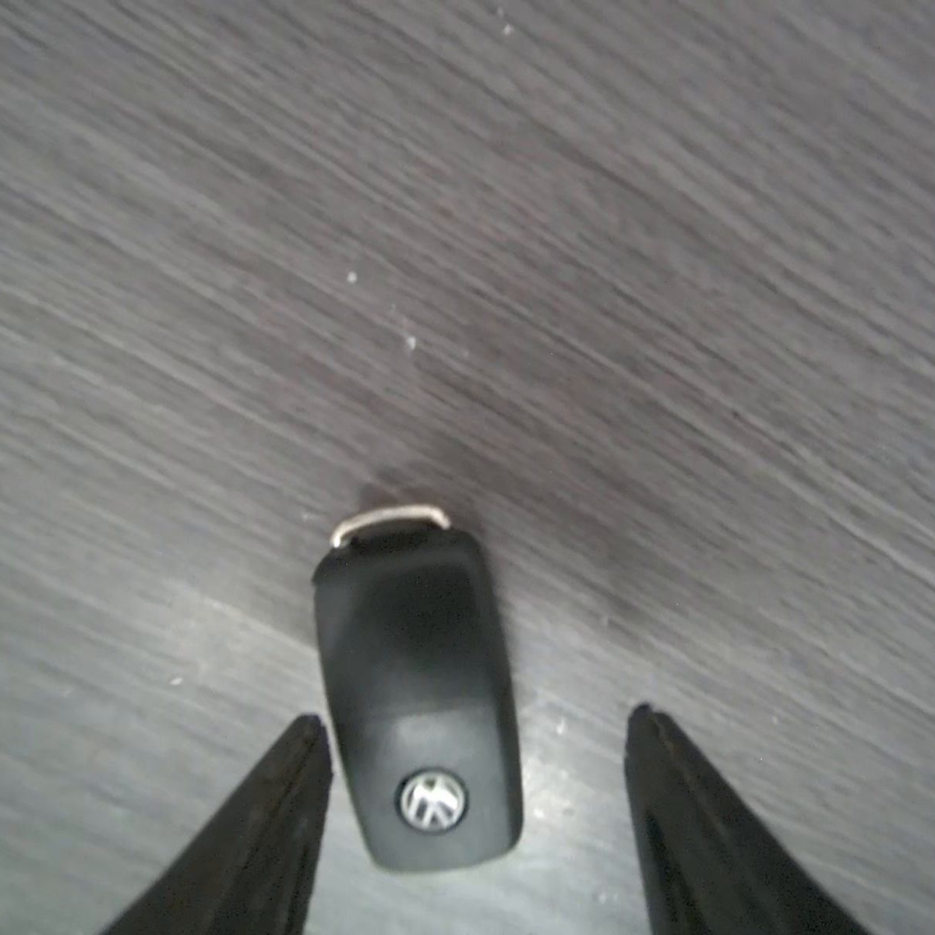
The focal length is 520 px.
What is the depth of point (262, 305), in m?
0.095
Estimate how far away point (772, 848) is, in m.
0.064
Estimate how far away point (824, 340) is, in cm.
9.9
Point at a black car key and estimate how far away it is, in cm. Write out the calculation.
Pixel: (403, 592)
Opposite edges: (329, 704), (509, 672)
Apparent span = sqrt((509 - 329)^2 + (704 - 672)^2) = 183 px
Physical span ≈ 3.2 cm
Depth = focal length * physical span / apparent span = 520 * 3.2 / 183 = 9.1 cm
